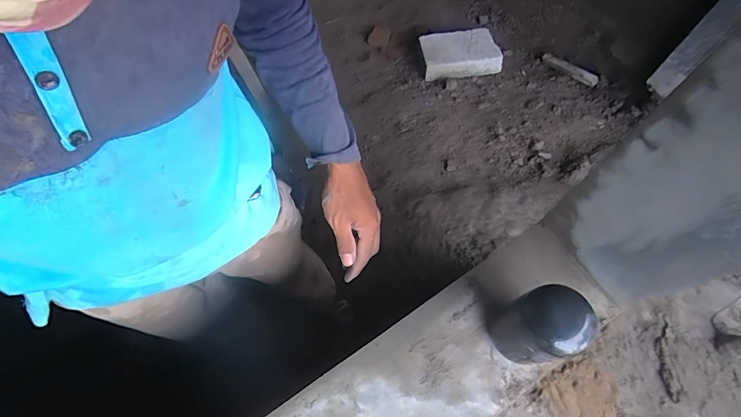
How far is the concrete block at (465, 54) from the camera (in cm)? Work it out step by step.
Edges: (423, 59), (500, 49)
Real size: about 34.8 cm
Size in the image = sqrt((500 - 423)^2 + (59 - 49)^2) = 78 px
Focal length: about 400 px
Distance from the camera = focal length * real size / size in the image = 400 * 34.8 / 78 = 178.5 cm
